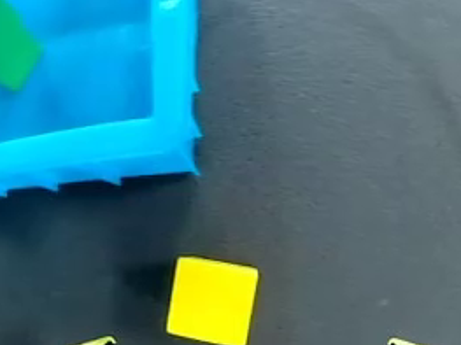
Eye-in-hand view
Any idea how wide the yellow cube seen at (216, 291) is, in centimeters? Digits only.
3.0

